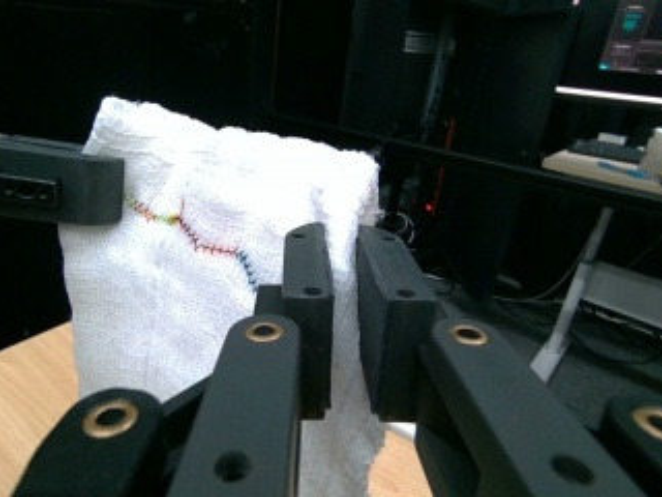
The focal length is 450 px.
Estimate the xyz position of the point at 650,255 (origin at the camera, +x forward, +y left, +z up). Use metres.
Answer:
(1.649, -1.125, -0.025)

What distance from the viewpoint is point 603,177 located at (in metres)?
1.06

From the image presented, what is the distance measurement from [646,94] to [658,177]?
0.42 meters

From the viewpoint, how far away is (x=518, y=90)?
4.889 feet

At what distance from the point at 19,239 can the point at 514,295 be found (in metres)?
1.88

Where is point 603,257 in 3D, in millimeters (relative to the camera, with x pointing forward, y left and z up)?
(1716, -1001, -34)

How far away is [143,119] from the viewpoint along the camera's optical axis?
15.2 centimetres

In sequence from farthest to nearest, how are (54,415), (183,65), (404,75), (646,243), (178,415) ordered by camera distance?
(404,75) > (646,243) > (183,65) > (54,415) > (178,415)

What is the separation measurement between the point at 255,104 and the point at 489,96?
2.838 ft

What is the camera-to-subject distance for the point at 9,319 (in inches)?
49.46

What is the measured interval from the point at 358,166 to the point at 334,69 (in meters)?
1.41

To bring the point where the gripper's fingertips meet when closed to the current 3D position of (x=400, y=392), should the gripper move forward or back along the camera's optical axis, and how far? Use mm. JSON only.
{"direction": "back", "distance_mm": 31}

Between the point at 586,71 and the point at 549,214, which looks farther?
the point at 549,214

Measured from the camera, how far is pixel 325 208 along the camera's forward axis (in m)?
0.12

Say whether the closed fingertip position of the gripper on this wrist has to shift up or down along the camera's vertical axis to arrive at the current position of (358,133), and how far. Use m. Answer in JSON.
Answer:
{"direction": "up", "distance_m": 0.328}

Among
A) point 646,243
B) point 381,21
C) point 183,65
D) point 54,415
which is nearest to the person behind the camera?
point 54,415

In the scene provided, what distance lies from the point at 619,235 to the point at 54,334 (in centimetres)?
178.2

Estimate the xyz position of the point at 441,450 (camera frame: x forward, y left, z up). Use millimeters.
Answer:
(72, -17, -32)

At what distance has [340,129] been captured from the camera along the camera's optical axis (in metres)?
1.30

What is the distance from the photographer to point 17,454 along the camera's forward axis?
1.251 ft

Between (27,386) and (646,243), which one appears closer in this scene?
(27,386)

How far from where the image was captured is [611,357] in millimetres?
1688

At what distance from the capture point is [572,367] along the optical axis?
5.260ft

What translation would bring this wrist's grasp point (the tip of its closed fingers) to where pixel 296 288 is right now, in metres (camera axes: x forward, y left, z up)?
(-0.034, 0.008, -0.001)

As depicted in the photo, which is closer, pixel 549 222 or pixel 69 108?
pixel 69 108

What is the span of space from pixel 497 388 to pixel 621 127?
197.5 cm

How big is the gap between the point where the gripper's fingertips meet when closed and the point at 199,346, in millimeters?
60
